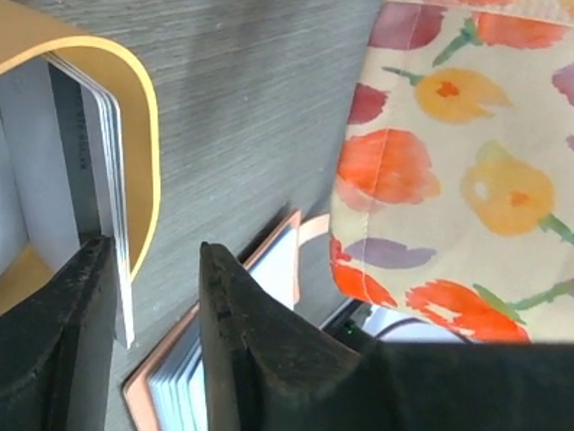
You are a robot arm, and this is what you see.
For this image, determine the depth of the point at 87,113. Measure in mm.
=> 128 mm
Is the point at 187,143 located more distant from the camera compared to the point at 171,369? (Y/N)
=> N
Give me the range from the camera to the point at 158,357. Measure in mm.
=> 341 mm
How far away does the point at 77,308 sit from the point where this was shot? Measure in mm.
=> 91 mm
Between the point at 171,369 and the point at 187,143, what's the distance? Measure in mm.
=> 136 mm
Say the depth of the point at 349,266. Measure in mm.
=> 247 mm
